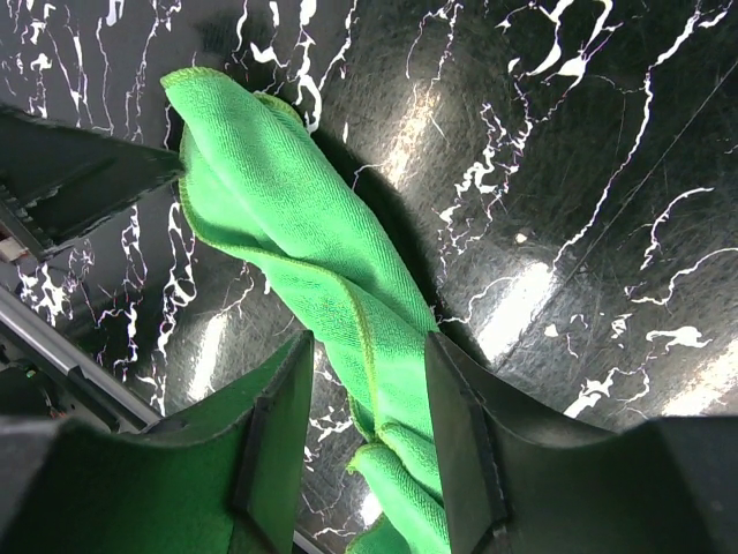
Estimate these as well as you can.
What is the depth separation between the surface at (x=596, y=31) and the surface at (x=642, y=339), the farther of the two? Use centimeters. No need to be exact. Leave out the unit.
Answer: 3
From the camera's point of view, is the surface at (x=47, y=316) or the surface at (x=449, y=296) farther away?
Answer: surface at (x=47, y=316)
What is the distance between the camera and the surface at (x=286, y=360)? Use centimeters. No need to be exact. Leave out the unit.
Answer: 11
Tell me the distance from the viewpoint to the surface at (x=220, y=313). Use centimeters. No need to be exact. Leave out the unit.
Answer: 31
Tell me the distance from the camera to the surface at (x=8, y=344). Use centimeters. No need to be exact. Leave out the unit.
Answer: 43
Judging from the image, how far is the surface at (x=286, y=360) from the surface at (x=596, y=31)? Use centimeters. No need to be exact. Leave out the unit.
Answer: 17
